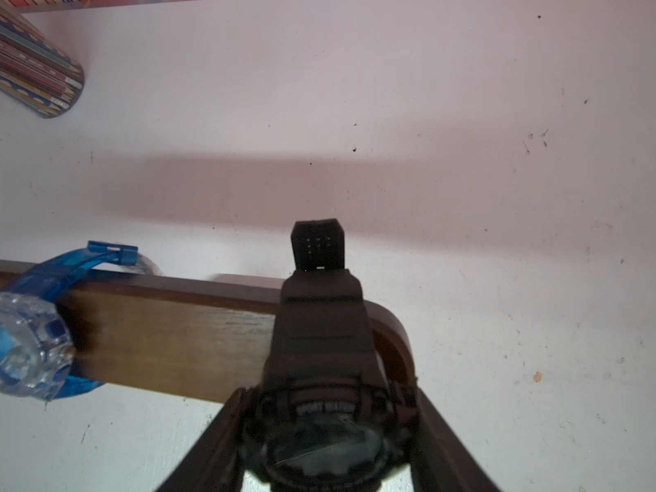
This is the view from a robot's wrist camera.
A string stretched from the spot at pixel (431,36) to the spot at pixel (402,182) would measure 16.1 cm.
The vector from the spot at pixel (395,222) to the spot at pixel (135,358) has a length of 22.1 cm.
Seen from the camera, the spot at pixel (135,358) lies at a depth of 12.1 cm.
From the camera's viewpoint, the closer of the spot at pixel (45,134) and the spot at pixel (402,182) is the spot at pixel (402,182).
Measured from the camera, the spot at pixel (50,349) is 11.4 cm away.
